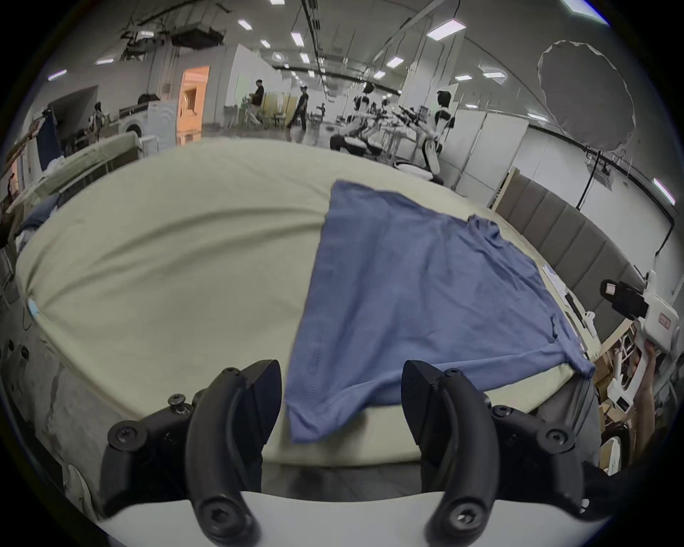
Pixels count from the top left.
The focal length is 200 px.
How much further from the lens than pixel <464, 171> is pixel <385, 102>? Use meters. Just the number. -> 0.81
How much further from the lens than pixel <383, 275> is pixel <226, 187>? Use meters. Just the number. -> 0.09
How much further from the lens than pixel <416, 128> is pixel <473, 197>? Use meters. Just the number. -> 0.58
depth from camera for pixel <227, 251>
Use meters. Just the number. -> 0.20
